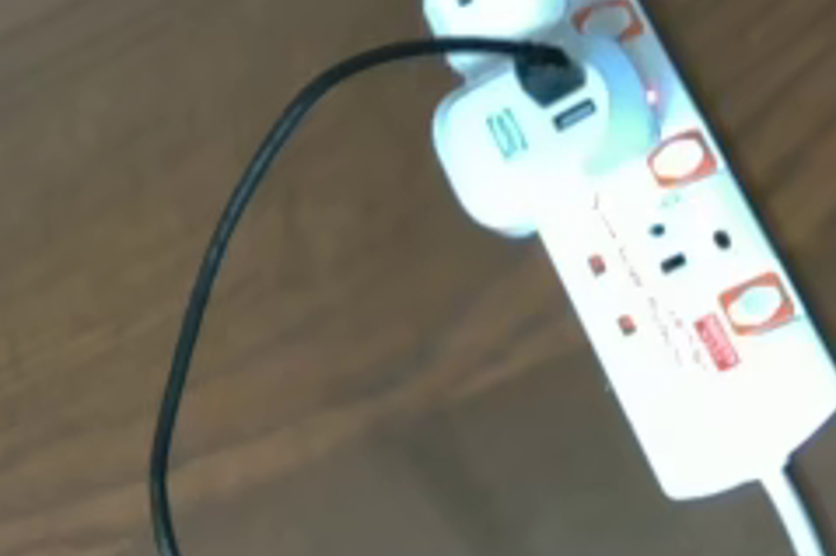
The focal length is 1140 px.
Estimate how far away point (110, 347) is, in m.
0.467
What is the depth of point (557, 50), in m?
0.354
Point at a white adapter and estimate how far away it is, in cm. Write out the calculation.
Pixel: (585, 166)
Edge pixels: (646, 447), (824, 350)
Span in pixels = √((824 - 646)² + (447 - 350)²) = 203 px
True span ≈ 6.4 cm
Depth = focal length × true span / span in pixels = 1140 × 6.4 / 203 = 35.9 cm
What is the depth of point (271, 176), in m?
0.453
